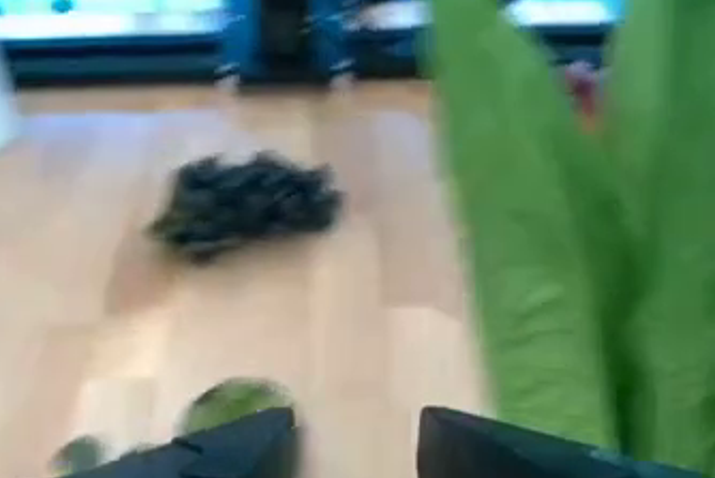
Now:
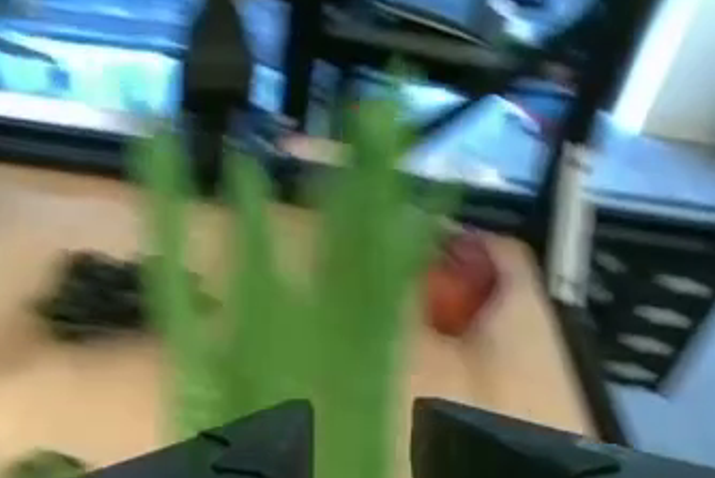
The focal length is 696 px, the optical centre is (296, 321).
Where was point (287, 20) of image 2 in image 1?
out of view
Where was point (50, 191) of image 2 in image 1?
[126, 110]
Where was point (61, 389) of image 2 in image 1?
[207, 315]
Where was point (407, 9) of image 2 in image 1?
out of view
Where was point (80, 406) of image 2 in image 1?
[233, 330]
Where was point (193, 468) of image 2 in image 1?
on the gripper
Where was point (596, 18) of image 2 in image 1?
out of view
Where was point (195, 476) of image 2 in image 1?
on the gripper
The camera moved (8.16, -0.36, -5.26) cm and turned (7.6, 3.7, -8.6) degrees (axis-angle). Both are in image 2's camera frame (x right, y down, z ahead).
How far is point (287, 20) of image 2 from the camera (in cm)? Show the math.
In image 1: out of view, so can't triangulate
Estimated depth ≈ 142.5 cm
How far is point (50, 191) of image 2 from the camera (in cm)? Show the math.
In image 1: (126, 110)
Lens distortion: small
Corrected for the turn = (126, 110) rotated by (-7.6, -3.7, 8.6) degrees = (110, 179)
Parallax in x = 110 - 50 = 60 px
Pixels from centre = 110 - 296 = -186 px
Depth = (focal length · move right - pixels from centre · move ahead) / parallax = (696 · 8.16 - (-186) · (-5.26)) / 60 = (5679.36 - 978.36) / 60 = 4701 / 60 = 78.3 cm
